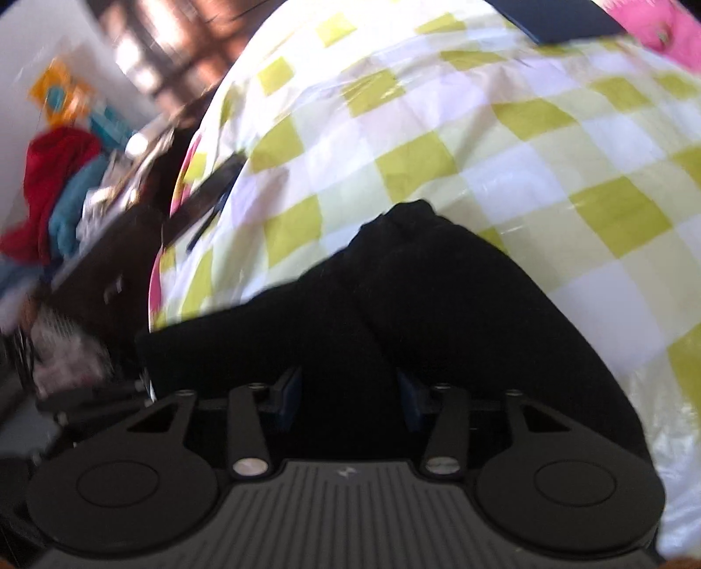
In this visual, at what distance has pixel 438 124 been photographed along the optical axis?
0.727ft

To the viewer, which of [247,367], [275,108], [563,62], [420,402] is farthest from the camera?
[275,108]

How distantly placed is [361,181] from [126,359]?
93.7 cm

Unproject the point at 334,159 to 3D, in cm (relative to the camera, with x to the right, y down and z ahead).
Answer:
(-1.1, -11.4, 25.9)

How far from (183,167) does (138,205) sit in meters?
0.133

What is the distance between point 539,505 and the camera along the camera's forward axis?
4.2 centimetres

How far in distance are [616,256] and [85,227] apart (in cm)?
80.5

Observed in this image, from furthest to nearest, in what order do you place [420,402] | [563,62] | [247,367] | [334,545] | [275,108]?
[275,108], [563,62], [247,367], [420,402], [334,545]

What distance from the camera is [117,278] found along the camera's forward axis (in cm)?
60.4

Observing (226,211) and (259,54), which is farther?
(259,54)

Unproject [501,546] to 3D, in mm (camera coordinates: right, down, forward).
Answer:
(24, 39, 35)

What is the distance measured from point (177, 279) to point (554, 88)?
0.422 meters

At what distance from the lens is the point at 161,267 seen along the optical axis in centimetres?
35.3

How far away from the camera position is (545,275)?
5.72 inches

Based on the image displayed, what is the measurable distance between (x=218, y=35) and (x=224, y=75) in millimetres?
98

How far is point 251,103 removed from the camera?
15.63 inches

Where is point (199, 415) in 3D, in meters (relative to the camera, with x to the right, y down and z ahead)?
(-0.040, 0.033, 0.078)

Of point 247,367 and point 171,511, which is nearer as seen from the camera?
point 171,511

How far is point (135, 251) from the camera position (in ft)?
1.843

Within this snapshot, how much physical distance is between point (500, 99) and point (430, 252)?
0.188 metres

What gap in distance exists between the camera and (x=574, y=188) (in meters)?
0.157

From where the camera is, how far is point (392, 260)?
0.439 ft

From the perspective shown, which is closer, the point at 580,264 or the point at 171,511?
the point at 171,511
